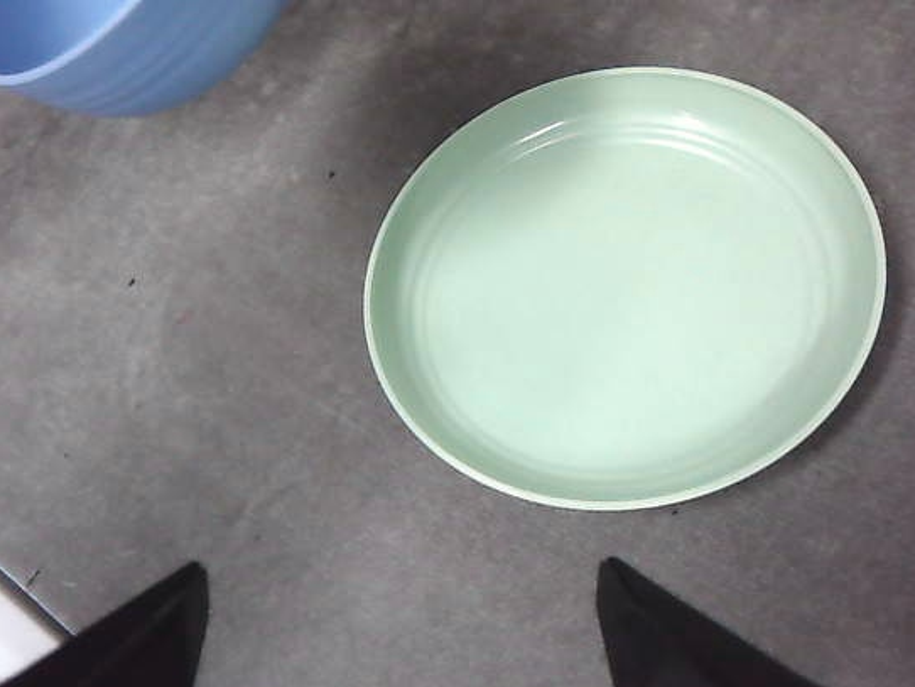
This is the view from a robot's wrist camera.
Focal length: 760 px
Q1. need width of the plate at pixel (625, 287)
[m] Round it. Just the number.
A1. 0.20

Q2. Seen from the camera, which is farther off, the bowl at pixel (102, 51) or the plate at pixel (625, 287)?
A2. plate

